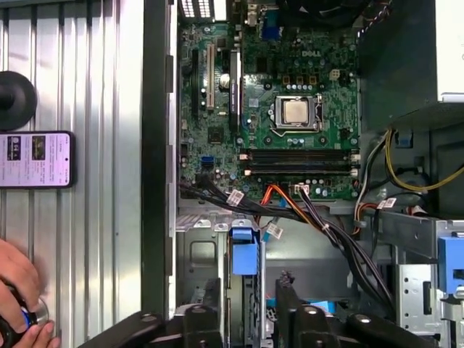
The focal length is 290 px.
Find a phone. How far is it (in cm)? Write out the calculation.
Location: (36, 159)
Endpoints: (37, 131), (37, 188)
Size in the image = 188 - 131 = 57 px
Physical size ≈ 7.9 cm
Distance from the camera = focal length * physical size / size in the image = 290 * 7.9 / 57 = 40.2 cm
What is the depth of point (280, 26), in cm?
35.7
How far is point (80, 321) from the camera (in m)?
0.402
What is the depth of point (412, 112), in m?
0.291
